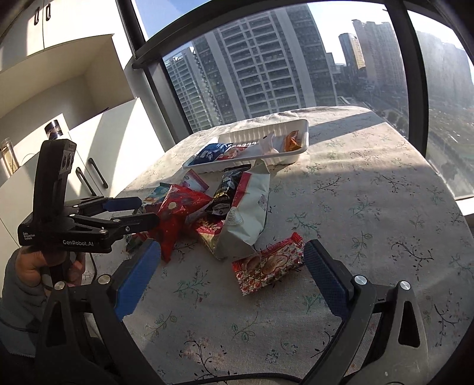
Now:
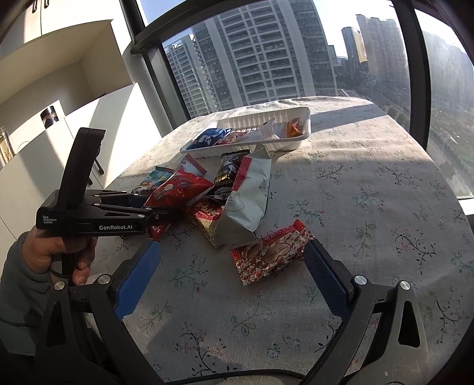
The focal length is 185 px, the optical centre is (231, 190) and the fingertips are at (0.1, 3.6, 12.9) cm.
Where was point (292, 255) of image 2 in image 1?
[289, 266]
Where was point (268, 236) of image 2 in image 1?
[267, 249]
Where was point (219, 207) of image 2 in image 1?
[220, 222]
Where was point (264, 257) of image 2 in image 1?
[262, 268]
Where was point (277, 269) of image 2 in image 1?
[274, 280]
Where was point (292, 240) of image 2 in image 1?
[289, 252]
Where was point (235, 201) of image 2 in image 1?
[235, 216]
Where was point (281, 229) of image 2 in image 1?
[279, 242]
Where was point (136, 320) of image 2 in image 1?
[142, 329]
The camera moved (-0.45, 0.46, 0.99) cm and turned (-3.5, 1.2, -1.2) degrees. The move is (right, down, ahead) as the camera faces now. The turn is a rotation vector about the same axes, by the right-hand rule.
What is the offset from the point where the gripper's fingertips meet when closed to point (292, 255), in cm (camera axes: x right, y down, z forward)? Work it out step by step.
In image 1: (289, 266)
Lens distortion: significant, but it mostly cancels in the depth
With the camera's turn undone = (289, 266) rotated by (3.5, -1.2, 1.2) degrees = (282, 254)
Parallax in x = 282 - 292 = -10 px
Pixels from centre = 282 - 231 = 51 px
Depth = (focal length * move right - pixels from centre * move ahead) / parallax = (185 * (-0.45) - 51 * 0.99) / (-10) = (-83.25 - 50.49) / (-10) = -133.74 / (-10) = 13.4 cm
Right of the camera ≈ 4.9 cm
Down from the camera ≈ 5.1 cm
From the fingertips = (right, down, depth) - fingertips = (4.9, 5.1, 13.4) - (0.1, 3.6, 12.9) = (4.8, 1.5, 0.5) cm
Would closing now pinch that exact spot? maybe
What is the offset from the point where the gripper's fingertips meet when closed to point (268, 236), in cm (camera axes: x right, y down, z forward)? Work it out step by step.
In image 1: (267, 249)
Lens distortion: small
With the camera's turn undone = (267, 249) rotated by (3.5, -1.2, 1.2) degrees = (261, 237)
Parallax in x = 261 - 268 = -7 px, too small to triangulate
Depth ≈ 16.6 cm
Right of the camera ≈ 3.5 cm
Down from the camera ≈ 4.3 cm
From the fingertips = (right, down, depth) - fingertips = (3.5, 4.3, 16.6) - (0.1, 3.6, 12.9) = (3.4, 0.7, 3.7) cm
Would closing now pinch that exact spot? no
